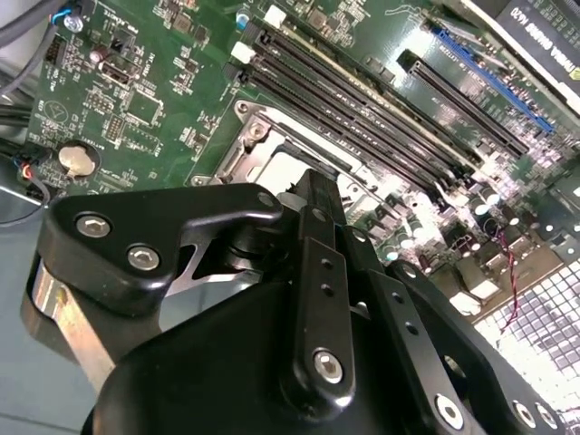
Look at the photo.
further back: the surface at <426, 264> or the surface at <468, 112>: the surface at <426, 264>
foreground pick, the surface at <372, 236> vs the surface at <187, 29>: the surface at <187, 29>
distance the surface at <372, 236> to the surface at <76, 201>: 19.9 centimeters
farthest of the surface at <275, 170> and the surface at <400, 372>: the surface at <275, 170>
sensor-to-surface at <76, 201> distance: 7.6 centimeters
